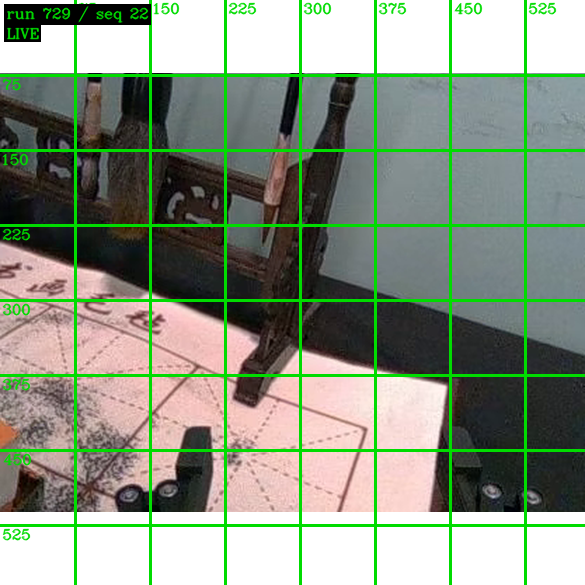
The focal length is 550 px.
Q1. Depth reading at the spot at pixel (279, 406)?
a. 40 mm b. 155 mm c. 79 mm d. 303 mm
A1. d

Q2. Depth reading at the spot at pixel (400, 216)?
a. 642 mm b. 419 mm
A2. b

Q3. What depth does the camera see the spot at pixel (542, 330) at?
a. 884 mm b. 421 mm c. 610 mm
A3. b

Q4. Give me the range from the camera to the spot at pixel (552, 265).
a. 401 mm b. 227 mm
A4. a

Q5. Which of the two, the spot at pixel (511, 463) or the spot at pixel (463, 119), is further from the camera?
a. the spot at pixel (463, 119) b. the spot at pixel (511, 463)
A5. a

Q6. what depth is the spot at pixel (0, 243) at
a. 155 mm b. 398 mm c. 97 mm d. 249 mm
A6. b

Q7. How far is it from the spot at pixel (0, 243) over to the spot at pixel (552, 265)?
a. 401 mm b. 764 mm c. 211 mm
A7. a

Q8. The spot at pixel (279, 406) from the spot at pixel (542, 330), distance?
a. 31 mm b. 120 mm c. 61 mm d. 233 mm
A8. d

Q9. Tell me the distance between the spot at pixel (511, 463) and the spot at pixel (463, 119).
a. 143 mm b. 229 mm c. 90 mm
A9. b

